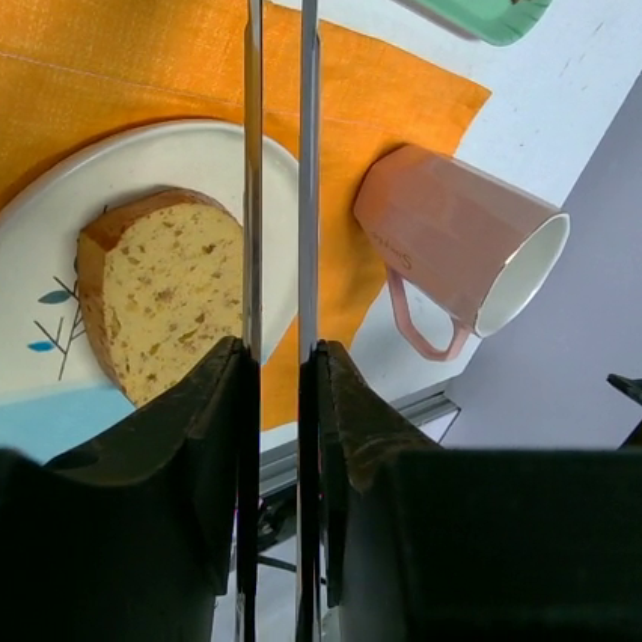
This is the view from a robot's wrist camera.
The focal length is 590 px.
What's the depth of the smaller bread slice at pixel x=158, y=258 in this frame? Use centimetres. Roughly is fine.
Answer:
Around 25 centimetres.
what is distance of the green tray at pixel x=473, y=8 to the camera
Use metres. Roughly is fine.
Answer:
Looks like 0.35 metres.
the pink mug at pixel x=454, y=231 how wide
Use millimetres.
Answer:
About 119 millimetres.
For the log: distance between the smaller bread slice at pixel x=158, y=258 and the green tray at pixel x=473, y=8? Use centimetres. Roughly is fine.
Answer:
Straight line: 24 centimetres.
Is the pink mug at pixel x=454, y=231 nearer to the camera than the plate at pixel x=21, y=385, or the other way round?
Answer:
It's the plate.
